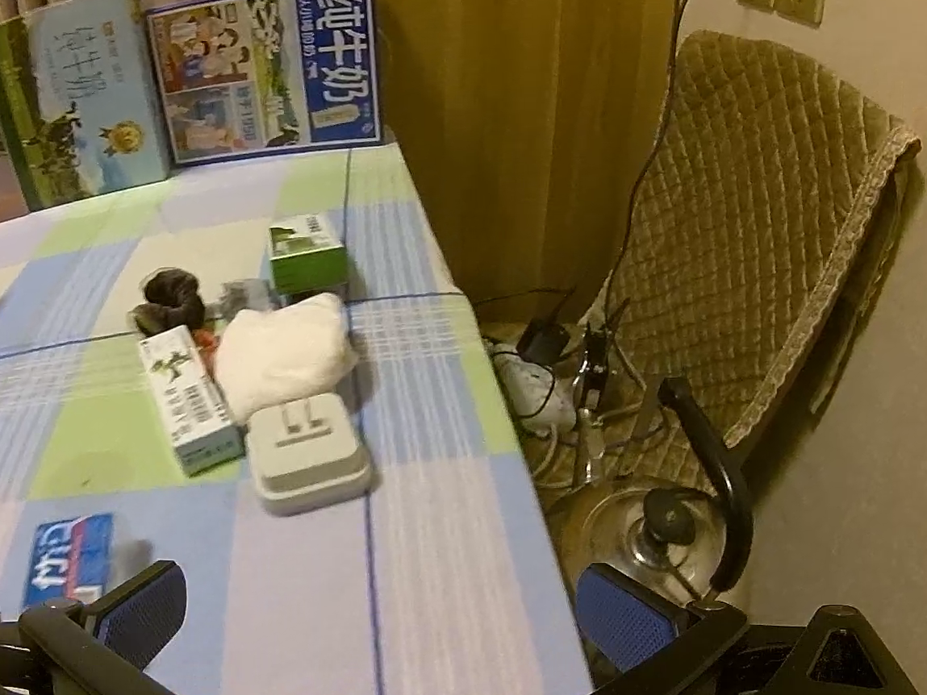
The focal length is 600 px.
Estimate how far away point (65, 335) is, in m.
0.478
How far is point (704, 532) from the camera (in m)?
0.435
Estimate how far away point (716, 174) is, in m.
0.651
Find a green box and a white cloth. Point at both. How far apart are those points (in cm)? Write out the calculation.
Green box: at (308, 260), depth ≈ 44.3 cm
White cloth: at (281, 355), depth ≈ 36.8 cm
Offset in the image plane ≈ 8.2 cm
Depth offset = 44.3 - 36.8 = 7.5 cm
Straight-line distance = sqrt(offset in the image plane^2 + depth offset^2) = sqrt(8.2^2 + 7.5^2) = 11.1 cm
